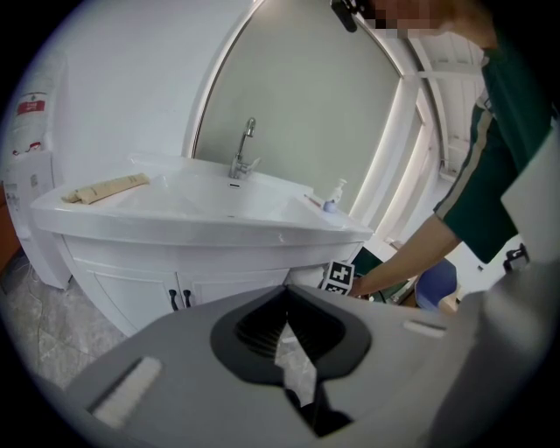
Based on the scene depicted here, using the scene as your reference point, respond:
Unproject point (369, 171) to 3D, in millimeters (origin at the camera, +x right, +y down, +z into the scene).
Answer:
(972, -569, 1252)

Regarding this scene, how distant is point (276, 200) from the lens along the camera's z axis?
659mm

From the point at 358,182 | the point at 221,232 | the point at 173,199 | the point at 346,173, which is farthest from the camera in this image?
the point at 358,182

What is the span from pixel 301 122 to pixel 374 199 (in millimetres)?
1095

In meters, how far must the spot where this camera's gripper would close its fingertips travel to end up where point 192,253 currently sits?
0.205

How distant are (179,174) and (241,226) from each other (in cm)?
46.2

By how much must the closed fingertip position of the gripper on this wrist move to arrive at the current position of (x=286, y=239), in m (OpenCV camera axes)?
(0.002, -0.017, 0.168)

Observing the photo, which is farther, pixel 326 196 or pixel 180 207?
pixel 326 196

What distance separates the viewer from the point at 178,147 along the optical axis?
440 mm

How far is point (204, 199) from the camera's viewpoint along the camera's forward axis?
496 mm

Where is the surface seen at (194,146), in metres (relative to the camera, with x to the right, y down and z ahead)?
(-0.473, -0.411, 0.580)

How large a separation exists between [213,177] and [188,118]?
28.8 centimetres

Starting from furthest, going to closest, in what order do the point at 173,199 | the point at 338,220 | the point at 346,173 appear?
1. the point at 346,173
2. the point at 338,220
3. the point at 173,199

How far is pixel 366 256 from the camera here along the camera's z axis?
614mm

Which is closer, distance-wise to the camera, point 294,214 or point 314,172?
point 294,214

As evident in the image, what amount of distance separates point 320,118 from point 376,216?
5.551 ft

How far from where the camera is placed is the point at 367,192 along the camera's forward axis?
1.287m

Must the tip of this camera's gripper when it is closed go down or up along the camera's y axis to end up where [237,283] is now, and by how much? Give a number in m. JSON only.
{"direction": "down", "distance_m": 0.106}

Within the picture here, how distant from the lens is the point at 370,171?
4.109ft

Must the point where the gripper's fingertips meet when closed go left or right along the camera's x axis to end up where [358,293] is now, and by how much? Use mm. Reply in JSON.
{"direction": "right", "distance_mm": 199}

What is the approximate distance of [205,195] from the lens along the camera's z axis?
49.6 cm

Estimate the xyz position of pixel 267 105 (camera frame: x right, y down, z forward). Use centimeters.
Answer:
(-8.5, -67.4, 61.0)

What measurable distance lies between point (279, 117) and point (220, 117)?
344 mm

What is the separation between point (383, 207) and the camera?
1759 millimetres

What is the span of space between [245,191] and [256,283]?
0.395 m

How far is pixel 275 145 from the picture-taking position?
0.754 metres

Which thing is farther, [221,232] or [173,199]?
[173,199]
